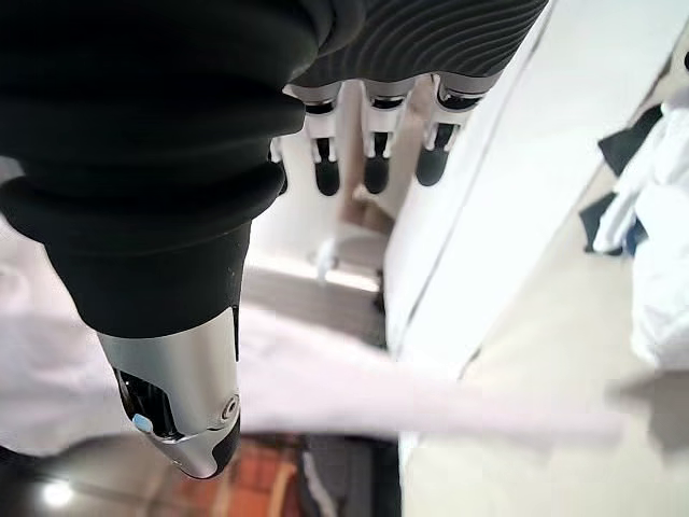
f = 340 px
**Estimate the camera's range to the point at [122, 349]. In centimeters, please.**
Looks like 7.0 centimeters.

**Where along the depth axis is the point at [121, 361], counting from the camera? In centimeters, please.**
7.2 centimeters or so.

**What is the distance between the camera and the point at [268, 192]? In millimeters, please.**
The point at [268, 192] sits about 66 millimeters away.

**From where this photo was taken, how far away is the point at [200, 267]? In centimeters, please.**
Depth: 6.4 centimeters.

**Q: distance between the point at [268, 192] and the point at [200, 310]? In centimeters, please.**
The distance is about 2.7 centimeters.

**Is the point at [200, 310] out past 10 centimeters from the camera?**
no

